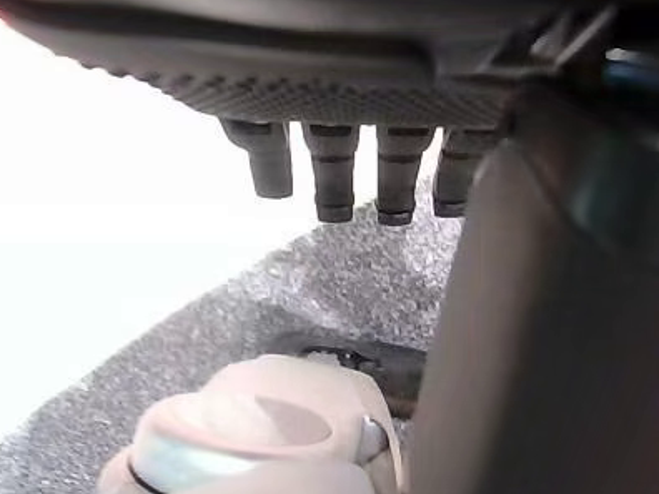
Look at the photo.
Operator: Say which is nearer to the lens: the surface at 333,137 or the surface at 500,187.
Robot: The surface at 500,187
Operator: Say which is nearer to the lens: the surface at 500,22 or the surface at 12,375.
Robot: The surface at 500,22
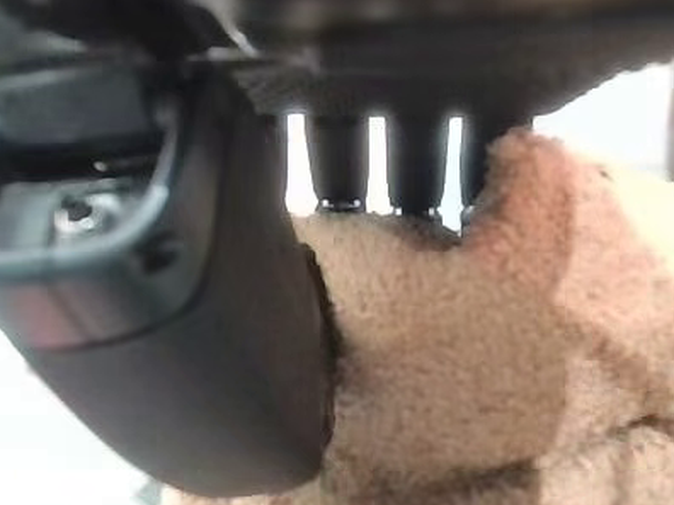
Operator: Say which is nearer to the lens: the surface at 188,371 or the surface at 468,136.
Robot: The surface at 188,371
